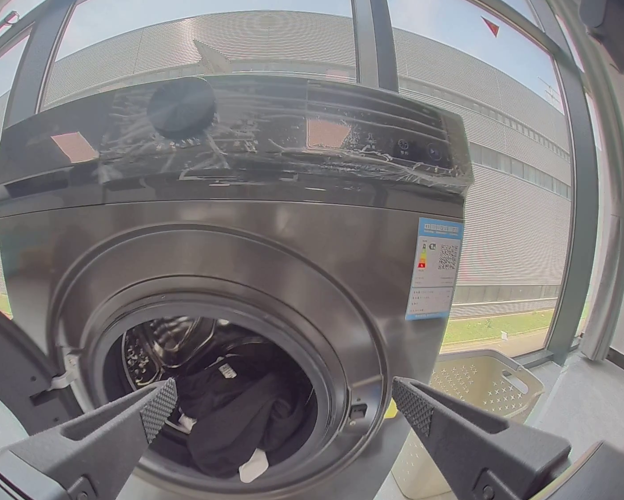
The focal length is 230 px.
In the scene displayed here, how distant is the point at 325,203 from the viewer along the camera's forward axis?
204 millimetres

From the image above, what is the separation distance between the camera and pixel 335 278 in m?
0.22

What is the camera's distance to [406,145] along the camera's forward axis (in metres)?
0.21

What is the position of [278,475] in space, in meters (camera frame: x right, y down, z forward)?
(-0.039, 0.344, 0.257)

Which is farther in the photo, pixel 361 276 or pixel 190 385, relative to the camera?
pixel 190 385

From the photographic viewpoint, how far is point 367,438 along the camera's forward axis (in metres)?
0.27

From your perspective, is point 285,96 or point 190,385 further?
point 190,385

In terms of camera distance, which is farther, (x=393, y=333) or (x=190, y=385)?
(x=190, y=385)

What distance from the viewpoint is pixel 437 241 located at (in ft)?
0.77

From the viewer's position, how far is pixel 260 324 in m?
0.22

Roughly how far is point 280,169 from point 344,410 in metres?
0.29

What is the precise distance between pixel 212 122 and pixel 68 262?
0.21 metres

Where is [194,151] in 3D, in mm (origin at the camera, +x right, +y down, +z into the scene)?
(-95, -84, 170)

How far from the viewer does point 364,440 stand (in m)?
0.27

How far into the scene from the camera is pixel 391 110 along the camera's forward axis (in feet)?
0.68

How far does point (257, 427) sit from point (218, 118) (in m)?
0.37

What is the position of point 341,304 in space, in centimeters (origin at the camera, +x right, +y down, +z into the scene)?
(3.0, 5.3, 22.8)

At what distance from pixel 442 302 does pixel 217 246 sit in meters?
0.25

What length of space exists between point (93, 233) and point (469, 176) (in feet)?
1.29

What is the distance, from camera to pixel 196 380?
0.34 metres

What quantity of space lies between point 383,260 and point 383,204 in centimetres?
5.3
